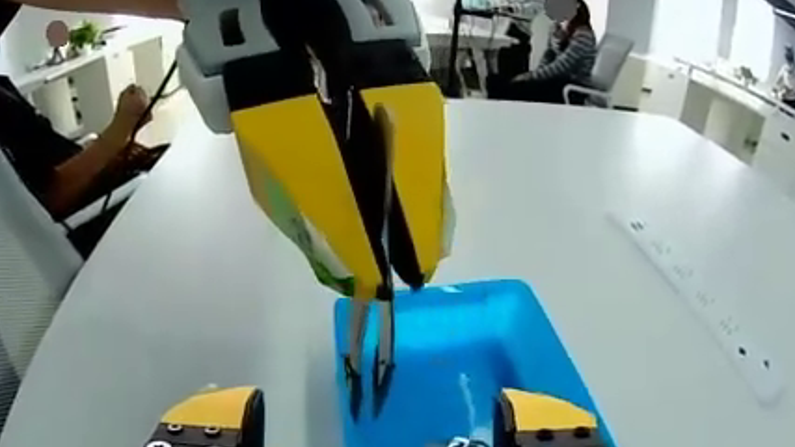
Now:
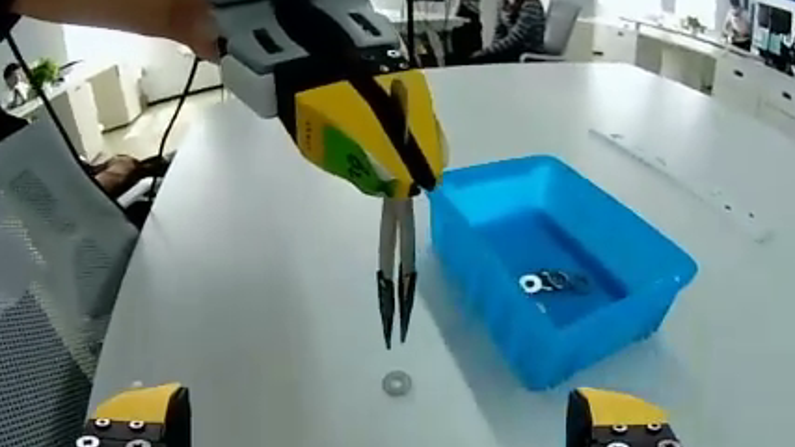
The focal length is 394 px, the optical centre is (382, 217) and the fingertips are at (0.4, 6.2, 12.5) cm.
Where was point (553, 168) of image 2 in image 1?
[522, 297]
